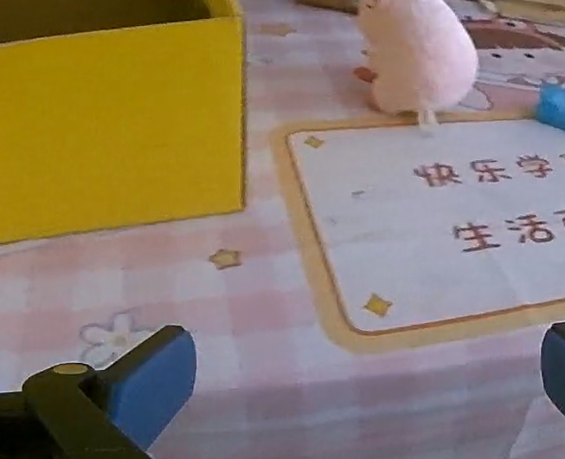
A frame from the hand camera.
Prompt: By what amount is the surface at 278,201 deeper than the surface at 128,326?
Response: By about 7.8 cm.

Prompt: By what amount is the surface at 296,171 deeper than the surface at 341,300?
Response: By about 8.6 cm.

Prompt: By what amount is the surface at 496,61 deeper than the surface at 341,402?
Response: By about 26.9 cm.

Prompt: What is the distance between the surface at 128,326 and the surface at 296,171, measured point to point?
Response: ~15.6 cm

Prompt: Tell me how far into the scene the surface at 177,262 sits, measured from the camera.
Response: Roughly 33.7 cm from the viewpoint.

